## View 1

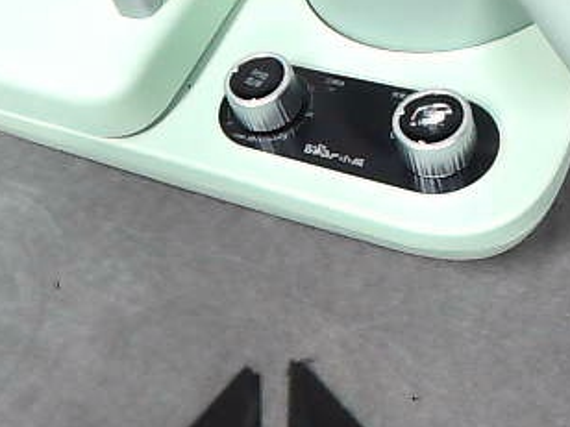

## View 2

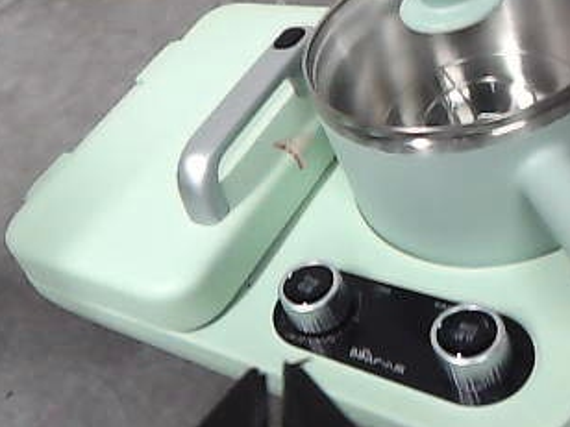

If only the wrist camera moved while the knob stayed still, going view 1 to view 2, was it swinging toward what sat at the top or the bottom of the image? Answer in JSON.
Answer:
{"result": "the top"}
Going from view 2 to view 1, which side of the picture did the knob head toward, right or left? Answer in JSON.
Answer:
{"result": "right"}
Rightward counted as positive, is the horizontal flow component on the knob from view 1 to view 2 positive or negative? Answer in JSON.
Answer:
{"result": "negative"}
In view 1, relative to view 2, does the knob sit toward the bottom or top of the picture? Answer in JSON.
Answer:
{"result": "top"}
